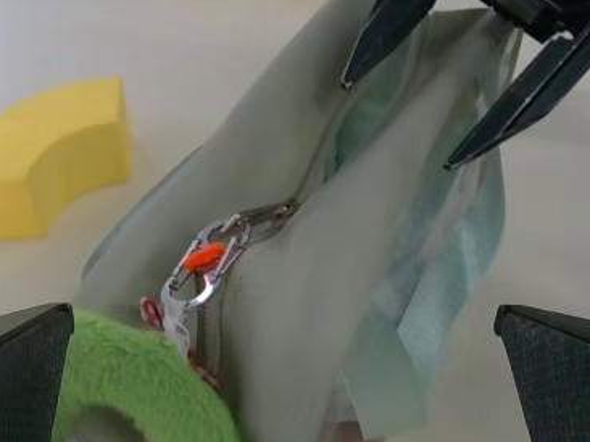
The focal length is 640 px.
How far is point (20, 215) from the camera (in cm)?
36.9
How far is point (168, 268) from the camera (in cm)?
16.9
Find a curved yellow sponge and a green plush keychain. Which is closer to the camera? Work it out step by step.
Curved yellow sponge: at (37, 158), depth ~ 35.5 cm
Green plush keychain: at (149, 441), depth ~ 13.6 cm
Depths: 13.6 < 35.5
Closer to the camera: green plush keychain
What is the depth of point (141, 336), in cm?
13.3
